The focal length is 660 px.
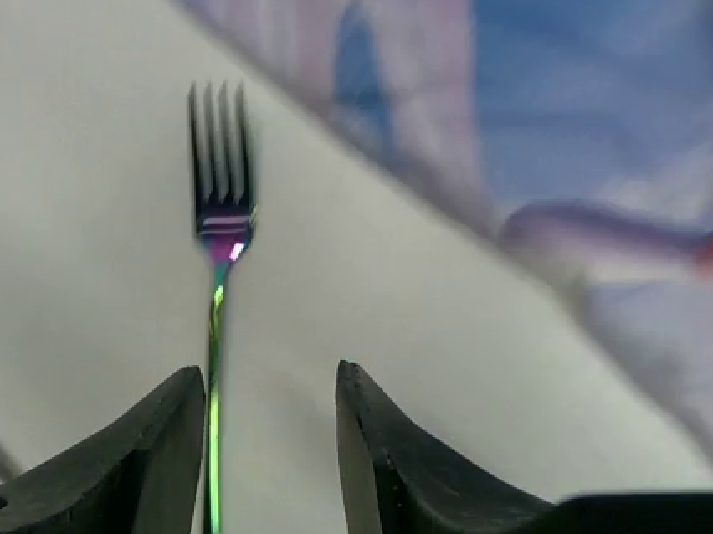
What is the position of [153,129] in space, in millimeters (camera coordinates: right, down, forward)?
(-78, -52, 249)

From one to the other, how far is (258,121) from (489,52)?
0.083 meters

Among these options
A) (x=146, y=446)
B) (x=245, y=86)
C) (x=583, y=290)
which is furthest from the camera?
(x=245, y=86)

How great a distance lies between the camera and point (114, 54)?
0.250m

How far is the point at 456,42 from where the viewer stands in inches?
9.02

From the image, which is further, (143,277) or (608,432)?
(143,277)

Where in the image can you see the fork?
[215,392]

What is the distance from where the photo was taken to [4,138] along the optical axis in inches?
10.10

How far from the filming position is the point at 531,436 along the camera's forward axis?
0.232 meters

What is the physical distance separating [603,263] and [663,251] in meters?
0.018

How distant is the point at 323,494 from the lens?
0.241m

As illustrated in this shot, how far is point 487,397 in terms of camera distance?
0.766 ft

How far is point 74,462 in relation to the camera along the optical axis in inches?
3.40

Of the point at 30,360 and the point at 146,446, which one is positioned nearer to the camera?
the point at 146,446

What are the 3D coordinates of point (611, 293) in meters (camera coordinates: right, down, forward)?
(0.080, 0.009, 0.216)

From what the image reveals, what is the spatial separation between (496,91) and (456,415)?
0.111 metres

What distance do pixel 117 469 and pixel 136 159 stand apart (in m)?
0.187

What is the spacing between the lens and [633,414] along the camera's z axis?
0.225 m
